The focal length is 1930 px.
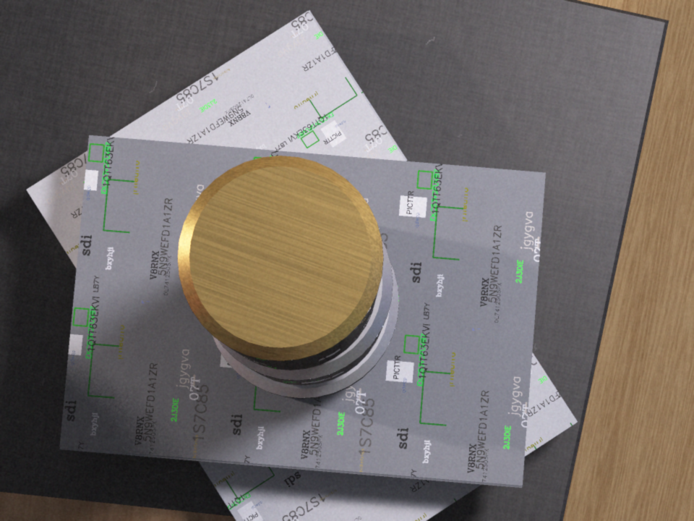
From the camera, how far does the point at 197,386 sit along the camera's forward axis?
0.879m

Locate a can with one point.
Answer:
[282,261]

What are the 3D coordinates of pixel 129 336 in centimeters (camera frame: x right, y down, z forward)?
(-9.9, 3.5, 88.1)

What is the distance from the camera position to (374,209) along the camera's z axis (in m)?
0.886

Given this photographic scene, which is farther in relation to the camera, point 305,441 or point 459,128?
point 459,128

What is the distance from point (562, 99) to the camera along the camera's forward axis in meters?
0.950

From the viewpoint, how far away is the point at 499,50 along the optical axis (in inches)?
37.47

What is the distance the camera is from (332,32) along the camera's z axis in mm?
952

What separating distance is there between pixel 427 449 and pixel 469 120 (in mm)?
172

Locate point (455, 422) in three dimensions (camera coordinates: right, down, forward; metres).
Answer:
(0.049, 0.073, 0.878)

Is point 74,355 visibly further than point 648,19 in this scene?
No

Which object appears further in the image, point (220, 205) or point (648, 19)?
point (648, 19)

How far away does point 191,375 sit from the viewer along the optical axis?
34.64 inches

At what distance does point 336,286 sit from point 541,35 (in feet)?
1.216

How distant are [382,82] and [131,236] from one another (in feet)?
0.504

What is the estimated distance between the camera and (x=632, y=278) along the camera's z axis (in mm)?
1632

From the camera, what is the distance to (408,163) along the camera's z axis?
2.913 feet

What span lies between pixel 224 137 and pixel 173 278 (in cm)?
7.7
